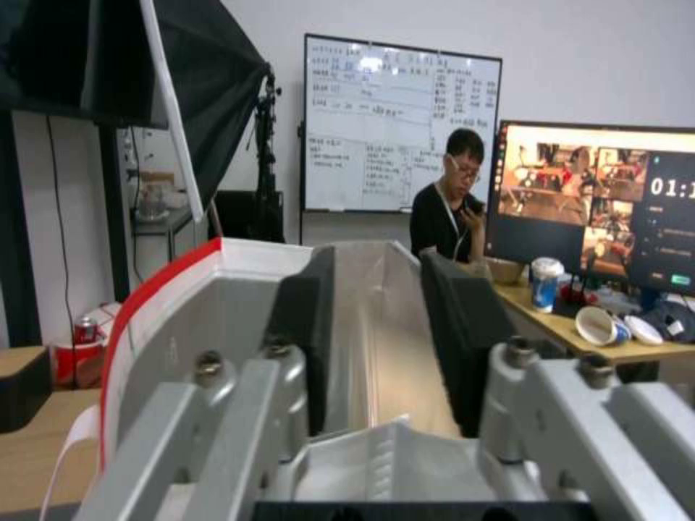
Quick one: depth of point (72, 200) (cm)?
About 100.3 cm.
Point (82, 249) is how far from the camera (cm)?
About 106.8 cm.
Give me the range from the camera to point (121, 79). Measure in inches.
About 39.9 in.
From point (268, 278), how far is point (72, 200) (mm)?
About 998 mm.
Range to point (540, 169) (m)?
About 1.108 m.
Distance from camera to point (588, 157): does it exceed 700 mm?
Yes.
